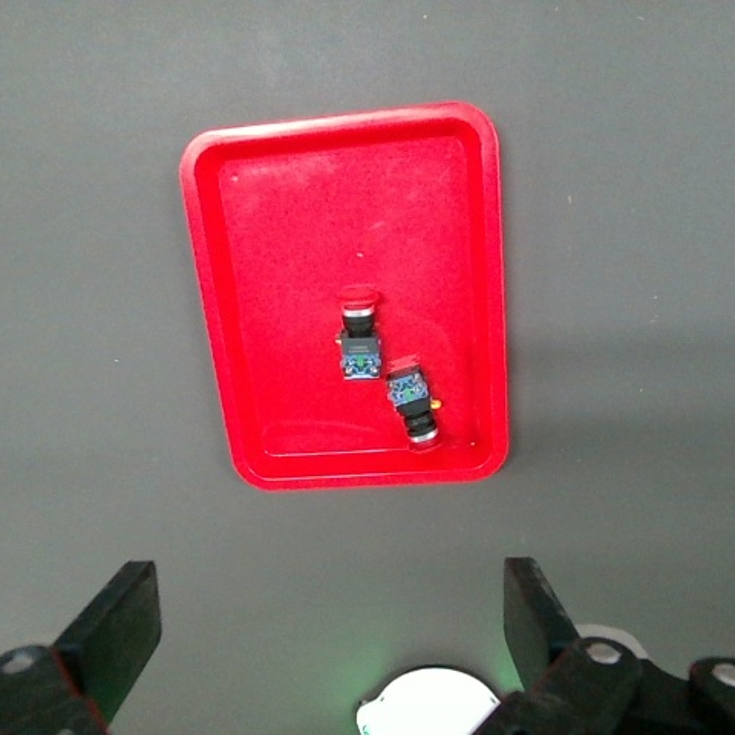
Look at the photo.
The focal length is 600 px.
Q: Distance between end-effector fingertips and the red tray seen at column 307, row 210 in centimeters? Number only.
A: 41.9
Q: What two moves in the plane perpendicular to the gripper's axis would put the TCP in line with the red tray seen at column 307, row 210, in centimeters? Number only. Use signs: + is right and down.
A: -4.7, -17.5
